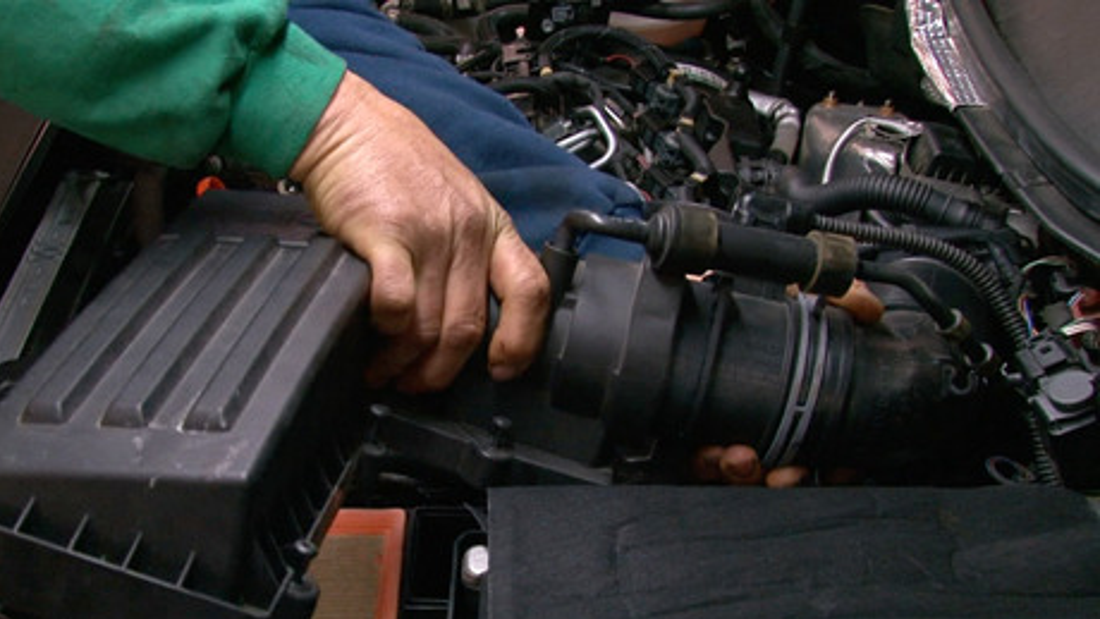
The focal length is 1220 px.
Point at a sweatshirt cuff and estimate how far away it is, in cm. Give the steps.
Position in the image: (280, 101)
Edge pixels: (249, 163), (314, 39)
Apparent size = √((314 - 249)² + (163 - 39)²) = 140 px
Actual size ≈ 7.9 cm
Depth = focal length · actual size / apparent size = 1220 · 7.9 / 140 = 68.8 cm
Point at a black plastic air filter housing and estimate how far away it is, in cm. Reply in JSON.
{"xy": [159, 445], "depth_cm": 56.5}
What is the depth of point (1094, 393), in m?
0.694
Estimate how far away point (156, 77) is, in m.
0.636
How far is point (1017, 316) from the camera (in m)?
0.764
